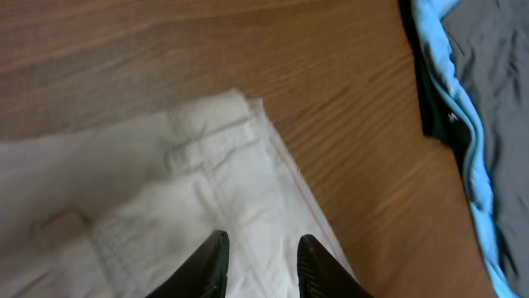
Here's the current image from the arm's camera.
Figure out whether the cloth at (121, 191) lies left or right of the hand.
left
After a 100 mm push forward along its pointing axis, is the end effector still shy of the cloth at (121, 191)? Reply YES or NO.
NO
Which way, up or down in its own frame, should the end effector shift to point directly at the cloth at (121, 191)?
down
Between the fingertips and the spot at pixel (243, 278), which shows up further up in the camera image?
the fingertips
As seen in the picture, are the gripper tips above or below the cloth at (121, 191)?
below
